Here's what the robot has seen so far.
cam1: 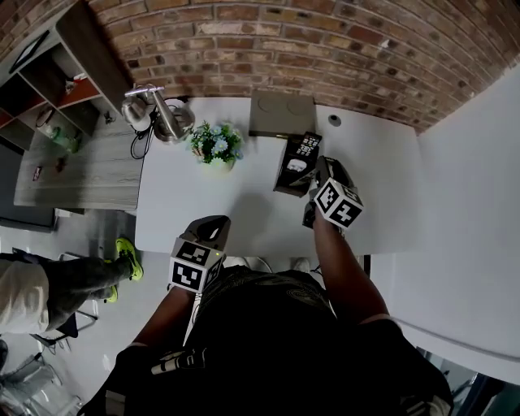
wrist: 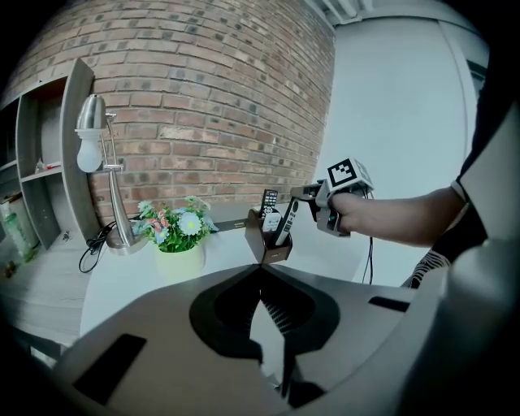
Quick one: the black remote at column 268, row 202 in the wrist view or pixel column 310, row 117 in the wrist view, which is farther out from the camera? pixel column 310, row 117 in the wrist view
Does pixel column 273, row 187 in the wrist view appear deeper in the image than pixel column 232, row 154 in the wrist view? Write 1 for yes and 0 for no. 1
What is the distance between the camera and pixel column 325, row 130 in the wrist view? about 86.4 centimetres
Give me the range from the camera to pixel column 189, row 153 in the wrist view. about 43.5 centimetres
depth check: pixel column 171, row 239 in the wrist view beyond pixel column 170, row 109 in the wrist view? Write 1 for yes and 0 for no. 0
